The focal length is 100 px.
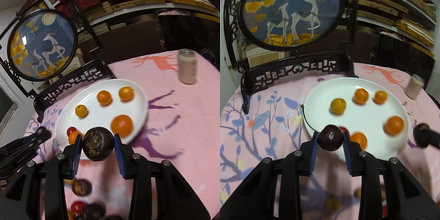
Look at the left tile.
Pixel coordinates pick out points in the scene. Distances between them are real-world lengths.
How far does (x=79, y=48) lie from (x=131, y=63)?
0.81 m

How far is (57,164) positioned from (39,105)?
0.46 m

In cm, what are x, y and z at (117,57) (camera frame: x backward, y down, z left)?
(-98.2, -53.9, -9.2)

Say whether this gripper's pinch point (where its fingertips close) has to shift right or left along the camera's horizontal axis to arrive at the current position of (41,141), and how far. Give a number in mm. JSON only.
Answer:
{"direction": "left", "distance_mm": 113}

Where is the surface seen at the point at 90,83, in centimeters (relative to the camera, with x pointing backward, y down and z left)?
(-42.9, -11.2, 8.0)

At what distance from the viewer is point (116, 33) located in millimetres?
800

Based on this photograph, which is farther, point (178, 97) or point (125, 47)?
point (125, 47)

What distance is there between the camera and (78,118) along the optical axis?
0.981ft

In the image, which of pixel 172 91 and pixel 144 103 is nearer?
pixel 144 103

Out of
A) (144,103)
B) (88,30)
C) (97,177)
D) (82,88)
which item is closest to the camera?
(97,177)

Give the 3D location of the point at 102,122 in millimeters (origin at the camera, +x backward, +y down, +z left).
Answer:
(-258, 32, 19)

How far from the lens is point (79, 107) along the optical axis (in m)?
0.28

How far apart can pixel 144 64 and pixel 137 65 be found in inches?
1.16

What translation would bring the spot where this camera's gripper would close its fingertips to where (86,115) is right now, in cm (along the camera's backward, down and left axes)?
(-16.8, -2.0, 5.5)

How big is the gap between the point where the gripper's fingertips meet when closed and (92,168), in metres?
0.10

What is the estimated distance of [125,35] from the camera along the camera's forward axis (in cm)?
79.7

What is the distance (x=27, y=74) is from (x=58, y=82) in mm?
151

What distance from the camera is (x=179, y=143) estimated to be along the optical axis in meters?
0.16

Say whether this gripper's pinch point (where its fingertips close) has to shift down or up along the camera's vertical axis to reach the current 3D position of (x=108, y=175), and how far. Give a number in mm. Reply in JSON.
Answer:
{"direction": "down", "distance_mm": 84}

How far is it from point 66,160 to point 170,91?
0.28m

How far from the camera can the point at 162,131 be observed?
0.613 ft

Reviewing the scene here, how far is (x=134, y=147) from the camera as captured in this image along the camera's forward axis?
189 millimetres

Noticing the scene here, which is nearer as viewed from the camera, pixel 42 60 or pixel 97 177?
pixel 97 177

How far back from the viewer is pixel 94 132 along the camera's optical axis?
0.12 meters

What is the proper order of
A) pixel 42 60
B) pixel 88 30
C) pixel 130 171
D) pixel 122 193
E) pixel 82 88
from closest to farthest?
pixel 130 171
pixel 122 193
pixel 88 30
pixel 42 60
pixel 82 88

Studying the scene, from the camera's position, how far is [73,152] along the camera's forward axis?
0.08 meters

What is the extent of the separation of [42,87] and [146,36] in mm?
1429
